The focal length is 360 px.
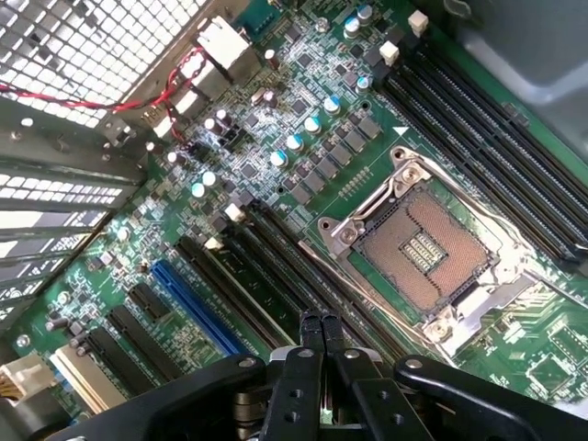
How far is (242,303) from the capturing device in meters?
0.201

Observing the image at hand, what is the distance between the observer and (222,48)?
7.10 inches

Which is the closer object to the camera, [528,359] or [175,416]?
[175,416]

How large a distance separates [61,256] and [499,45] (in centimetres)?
26.7

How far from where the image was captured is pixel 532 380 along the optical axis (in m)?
0.189

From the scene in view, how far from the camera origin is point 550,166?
0.182m

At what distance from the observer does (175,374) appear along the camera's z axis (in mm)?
214

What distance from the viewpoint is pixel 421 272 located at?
19.5 cm

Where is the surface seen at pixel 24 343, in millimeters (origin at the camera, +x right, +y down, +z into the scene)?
(-173, 76, 230)

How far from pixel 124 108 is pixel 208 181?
0.182 ft

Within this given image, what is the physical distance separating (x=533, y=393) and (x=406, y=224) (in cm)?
11.2

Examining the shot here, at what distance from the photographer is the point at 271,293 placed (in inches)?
7.84

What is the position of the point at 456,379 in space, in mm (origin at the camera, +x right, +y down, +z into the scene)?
(43, 41, 94)

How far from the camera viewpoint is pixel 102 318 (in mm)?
225

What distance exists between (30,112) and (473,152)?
20.7 centimetres

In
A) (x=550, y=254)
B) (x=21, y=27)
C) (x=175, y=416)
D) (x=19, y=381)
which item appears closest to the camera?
(x=175, y=416)

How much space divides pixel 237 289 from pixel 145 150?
10.0 centimetres

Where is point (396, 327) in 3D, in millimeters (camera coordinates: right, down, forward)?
(57, 57, 199)

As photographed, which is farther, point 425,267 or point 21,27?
point 425,267

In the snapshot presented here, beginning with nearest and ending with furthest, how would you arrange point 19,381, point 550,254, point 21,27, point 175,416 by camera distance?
point 175,416
point 21,27
point 550,254
point 19,381

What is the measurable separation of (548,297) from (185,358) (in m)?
0.206

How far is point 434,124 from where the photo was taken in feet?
0.629
